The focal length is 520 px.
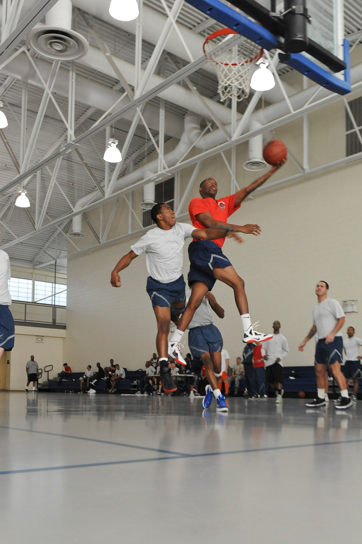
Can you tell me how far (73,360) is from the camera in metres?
25.9

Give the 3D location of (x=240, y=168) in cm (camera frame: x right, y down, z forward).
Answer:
(206, -360, 1819)

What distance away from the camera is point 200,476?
1625 millimetres

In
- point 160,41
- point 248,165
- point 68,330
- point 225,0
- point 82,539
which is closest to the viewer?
point 82,539

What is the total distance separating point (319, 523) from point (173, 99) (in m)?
15.5

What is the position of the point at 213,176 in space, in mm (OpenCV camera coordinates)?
(1203, -3554, 19406)

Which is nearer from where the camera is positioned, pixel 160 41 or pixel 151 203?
pixel 160 41

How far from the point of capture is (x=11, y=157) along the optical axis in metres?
16.9

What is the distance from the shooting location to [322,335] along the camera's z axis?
6855 millimetres

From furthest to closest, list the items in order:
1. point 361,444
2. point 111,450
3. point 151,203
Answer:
point 151,203
point 361,444
point 111,450

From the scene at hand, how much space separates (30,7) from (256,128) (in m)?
7.00

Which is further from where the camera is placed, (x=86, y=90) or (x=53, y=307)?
(x=53, y=307)

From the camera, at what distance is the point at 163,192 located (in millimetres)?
21031

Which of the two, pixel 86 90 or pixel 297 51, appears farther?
pixel 86 90

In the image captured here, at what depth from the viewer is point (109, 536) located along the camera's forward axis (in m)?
1.04

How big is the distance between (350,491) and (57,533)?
0.83 meters

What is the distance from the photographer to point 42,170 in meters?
22.2

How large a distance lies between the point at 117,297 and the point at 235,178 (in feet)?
26.1

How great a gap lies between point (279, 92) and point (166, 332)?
471 inches

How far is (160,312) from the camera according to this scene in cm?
550

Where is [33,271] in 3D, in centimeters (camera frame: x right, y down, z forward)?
(-891, -2, 3142)

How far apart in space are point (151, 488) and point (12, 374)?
86.3 feet

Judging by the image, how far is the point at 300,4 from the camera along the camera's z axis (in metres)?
3.77
